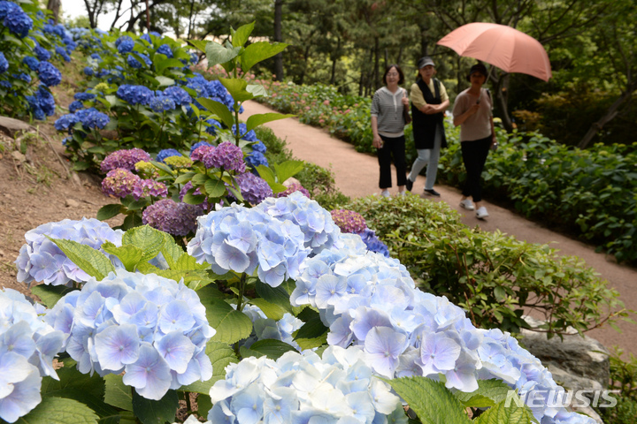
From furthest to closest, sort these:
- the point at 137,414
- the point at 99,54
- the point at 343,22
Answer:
the point at 343,22, the point at 99,54, the point at 137,414

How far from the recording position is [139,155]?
9.50 feet

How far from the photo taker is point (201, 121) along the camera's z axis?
3.80m

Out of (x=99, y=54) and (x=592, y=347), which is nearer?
(x=592, y=347)

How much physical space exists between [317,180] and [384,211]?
74.9 inches

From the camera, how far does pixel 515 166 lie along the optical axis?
24.3 feet

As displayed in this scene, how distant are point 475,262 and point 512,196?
4.50m

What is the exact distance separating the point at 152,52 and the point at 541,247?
4281 mm

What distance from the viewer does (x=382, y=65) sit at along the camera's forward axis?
2594cm

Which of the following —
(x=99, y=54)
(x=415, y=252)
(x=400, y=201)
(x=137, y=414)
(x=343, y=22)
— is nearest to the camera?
(x=137, y=414)

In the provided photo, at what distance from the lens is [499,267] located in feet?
9.83

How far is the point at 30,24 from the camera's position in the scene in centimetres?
416

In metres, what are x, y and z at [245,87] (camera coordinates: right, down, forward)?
(-0.36, -0.61, 2.16)

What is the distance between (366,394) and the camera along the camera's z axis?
724 mm

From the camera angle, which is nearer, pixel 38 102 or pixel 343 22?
pixel 38 102

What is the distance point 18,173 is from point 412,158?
7166mm

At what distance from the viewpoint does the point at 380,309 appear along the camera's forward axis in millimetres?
907

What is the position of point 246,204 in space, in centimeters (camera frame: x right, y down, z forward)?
(-40, -4, 244)

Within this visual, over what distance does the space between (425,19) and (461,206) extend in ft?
46.4

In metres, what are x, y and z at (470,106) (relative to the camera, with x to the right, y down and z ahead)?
(1.95, -1.36, 5.62)

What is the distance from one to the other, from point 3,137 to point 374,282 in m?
4.02

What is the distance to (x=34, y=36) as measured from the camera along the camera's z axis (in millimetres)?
5051

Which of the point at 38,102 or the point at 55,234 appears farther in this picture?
the point at 38,102
